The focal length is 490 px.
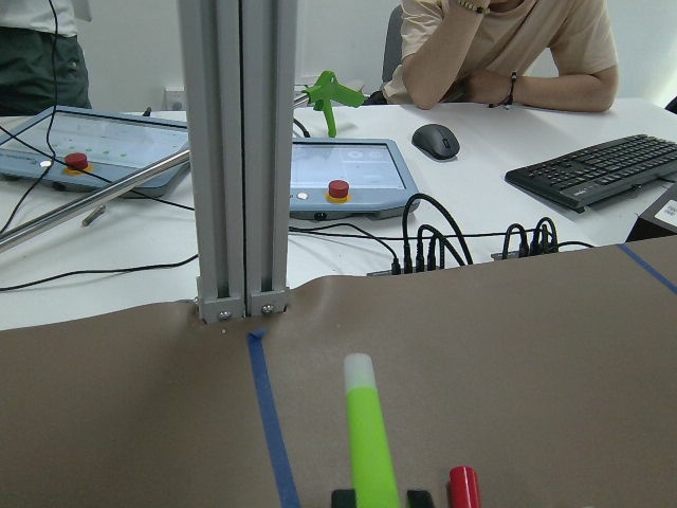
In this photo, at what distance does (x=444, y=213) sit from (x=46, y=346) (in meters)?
0.343

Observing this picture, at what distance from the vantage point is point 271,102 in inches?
11.50

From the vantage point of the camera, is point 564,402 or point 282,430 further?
point 564,402

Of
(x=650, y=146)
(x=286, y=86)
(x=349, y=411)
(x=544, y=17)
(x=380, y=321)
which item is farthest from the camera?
(x=544, y=17)

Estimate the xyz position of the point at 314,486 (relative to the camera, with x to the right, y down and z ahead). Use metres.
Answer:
(-0.014, 0.135, 0.281)

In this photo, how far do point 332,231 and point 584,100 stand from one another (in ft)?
2.739

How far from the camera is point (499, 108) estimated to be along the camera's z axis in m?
1.167

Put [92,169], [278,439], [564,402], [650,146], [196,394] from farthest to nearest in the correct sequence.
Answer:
[650,146] > [92,169] > [564,402] > [196,394] > [278,439]

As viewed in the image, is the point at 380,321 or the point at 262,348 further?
the point at 380,321

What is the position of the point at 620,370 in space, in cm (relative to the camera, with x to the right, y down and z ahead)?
(21.7, 9.2, 37.6)

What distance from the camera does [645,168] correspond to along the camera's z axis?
879 mm

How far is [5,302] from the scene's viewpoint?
1.707ft

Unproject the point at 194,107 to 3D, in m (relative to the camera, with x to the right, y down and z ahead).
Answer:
(-0.082, -0.082, 0.276)

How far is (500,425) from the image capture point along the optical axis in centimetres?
32.6

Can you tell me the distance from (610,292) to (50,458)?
0.463m

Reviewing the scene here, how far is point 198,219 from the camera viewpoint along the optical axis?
319mm

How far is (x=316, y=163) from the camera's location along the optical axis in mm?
785

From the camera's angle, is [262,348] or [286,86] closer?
[286,86]

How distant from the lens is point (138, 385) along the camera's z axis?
325 mm

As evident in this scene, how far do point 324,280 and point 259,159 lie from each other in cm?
14.5

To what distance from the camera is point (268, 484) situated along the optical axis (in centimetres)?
28.0

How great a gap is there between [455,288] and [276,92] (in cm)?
24.5

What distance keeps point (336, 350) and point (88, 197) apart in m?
0.422
